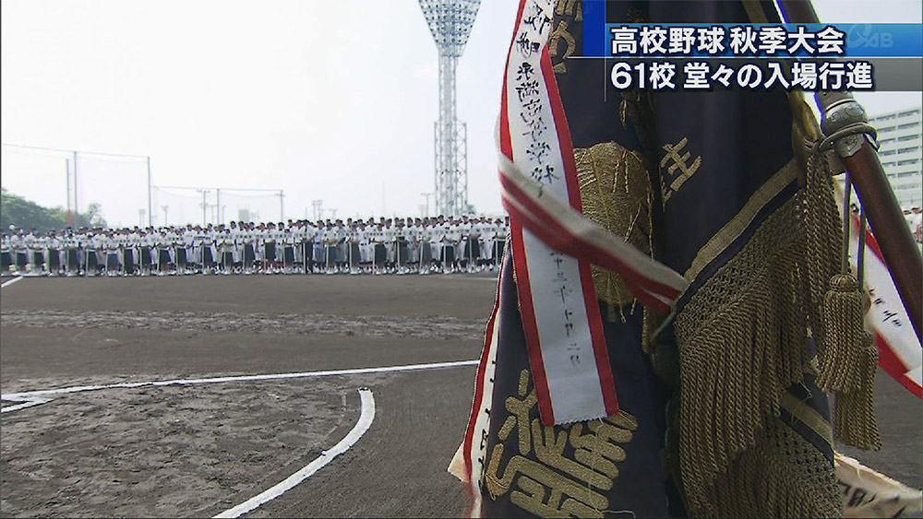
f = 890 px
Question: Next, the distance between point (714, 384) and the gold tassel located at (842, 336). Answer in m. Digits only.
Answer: 0.135

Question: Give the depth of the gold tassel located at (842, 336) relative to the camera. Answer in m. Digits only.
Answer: 0.903

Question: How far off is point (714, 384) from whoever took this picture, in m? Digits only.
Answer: 0.920

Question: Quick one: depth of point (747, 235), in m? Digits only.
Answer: 0.930

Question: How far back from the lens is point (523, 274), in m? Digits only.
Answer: 0.949

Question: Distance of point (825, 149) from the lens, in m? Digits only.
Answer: 0.908

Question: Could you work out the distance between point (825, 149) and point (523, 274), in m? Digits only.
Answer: 0.332

